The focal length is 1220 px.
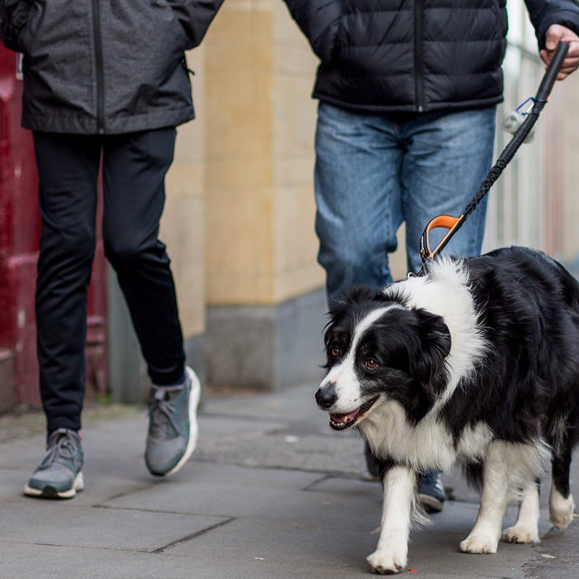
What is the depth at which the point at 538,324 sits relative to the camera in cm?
313

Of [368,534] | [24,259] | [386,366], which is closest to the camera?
[386,366]

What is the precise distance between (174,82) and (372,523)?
1.49 m

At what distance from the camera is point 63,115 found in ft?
12.2

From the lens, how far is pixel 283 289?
7.52m

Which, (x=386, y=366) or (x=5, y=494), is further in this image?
(x=5, y=494)

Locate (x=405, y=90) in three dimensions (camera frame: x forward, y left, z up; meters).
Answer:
(3.76, -0.36, 0.62)

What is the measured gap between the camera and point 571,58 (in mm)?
3597

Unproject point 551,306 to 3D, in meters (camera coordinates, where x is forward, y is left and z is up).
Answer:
(3.25, -0.70, -0.05)

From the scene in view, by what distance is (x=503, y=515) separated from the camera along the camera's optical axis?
325 centimetres

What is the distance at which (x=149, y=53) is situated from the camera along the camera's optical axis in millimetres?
3741

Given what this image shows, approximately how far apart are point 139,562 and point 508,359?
104 cm

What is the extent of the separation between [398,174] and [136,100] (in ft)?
2.92

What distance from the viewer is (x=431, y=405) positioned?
295cm

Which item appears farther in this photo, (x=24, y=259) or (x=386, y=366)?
(x=24, y=259)

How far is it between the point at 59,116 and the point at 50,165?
16 centimetres

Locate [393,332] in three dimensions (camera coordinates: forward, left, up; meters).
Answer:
(2.90, -0.25, -0.10)

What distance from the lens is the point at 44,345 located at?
3.82m

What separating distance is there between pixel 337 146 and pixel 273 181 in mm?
3406

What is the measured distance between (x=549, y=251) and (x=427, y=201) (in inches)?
634

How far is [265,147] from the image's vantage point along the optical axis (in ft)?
23.9

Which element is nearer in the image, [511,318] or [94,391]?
[511,318]

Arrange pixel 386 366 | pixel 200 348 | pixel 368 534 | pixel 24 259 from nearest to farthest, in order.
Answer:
1. pixel 386 366
2. pixel 368 534
3. pixel 24 259
4. pixel 200 348
